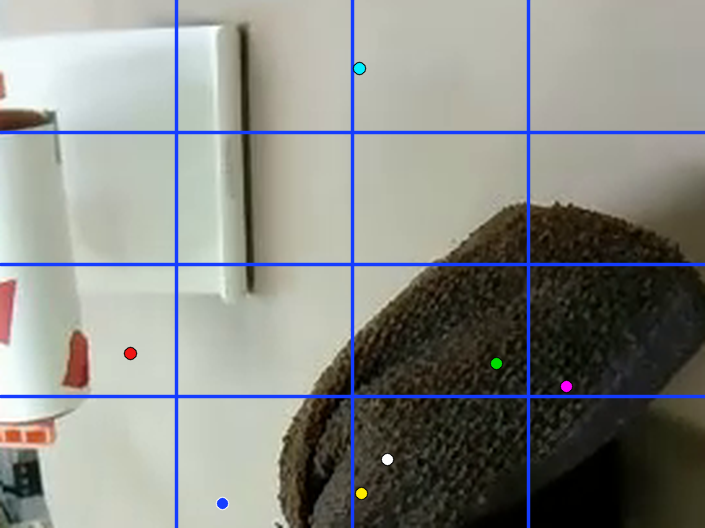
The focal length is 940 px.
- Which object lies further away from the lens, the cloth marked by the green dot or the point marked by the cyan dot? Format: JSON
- {"value": "point marked by the cyan dot"}
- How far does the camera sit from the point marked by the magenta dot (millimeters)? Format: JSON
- {"value_mm": 123}
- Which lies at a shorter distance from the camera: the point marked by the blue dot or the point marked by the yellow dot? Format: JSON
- {"value": "point marked by the yellow dot"}
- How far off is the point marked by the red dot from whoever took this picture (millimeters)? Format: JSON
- {"value_mm": 533}
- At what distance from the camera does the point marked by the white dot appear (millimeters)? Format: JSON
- {"value_mm": 131}
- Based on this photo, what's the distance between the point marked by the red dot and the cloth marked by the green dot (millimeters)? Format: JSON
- {"value_mm": 435}
